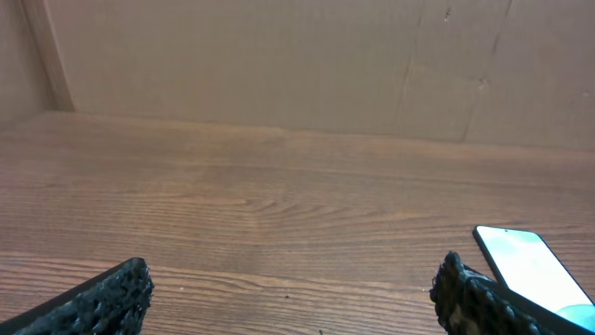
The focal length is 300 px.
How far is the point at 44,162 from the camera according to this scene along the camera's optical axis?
47.6 centimetres

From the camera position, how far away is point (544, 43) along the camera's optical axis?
1.743ft

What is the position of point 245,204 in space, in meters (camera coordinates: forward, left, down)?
(0.405, 0.070, 0.049)

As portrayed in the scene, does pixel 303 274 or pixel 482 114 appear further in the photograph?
pixel 482 114

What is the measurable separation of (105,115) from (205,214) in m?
0.434

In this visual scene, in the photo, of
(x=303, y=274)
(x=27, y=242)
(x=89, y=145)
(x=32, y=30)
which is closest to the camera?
(x=303, y=274)

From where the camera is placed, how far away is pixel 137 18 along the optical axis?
55.0 cm

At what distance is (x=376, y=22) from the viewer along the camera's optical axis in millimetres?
530

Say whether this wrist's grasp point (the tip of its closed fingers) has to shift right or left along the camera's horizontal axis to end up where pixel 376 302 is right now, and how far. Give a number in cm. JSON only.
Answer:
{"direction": "right", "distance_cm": 7.5}

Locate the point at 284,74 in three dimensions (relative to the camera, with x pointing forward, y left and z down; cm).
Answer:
(58.4, 2.6, -18.0)

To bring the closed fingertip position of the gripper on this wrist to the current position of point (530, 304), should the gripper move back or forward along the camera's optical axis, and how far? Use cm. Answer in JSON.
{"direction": "back", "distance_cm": 2.9}

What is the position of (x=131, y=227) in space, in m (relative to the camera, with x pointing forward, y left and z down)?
(0.357, 0.199, 0.071)

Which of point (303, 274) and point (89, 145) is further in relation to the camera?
point (89, 145)

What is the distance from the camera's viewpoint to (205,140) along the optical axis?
56.4 cm

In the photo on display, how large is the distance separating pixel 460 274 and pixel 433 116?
1.914ft

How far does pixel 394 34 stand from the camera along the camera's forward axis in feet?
1.764

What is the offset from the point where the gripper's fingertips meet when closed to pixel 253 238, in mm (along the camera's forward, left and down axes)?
(255, 51, 48)

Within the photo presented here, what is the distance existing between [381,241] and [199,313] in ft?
0.688

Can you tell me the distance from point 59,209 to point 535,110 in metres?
0.817

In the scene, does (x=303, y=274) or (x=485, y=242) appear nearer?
(x=303, y=274)

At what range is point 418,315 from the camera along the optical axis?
0.897 ft

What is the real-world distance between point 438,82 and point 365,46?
6.23 inches

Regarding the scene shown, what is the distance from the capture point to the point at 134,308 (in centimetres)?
8.7

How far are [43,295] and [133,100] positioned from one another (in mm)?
455

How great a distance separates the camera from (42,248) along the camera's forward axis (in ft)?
1.060

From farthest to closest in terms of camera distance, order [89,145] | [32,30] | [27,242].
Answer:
[32,30] → [89,145] → [27,242]

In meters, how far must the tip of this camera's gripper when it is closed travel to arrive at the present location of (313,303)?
0.207
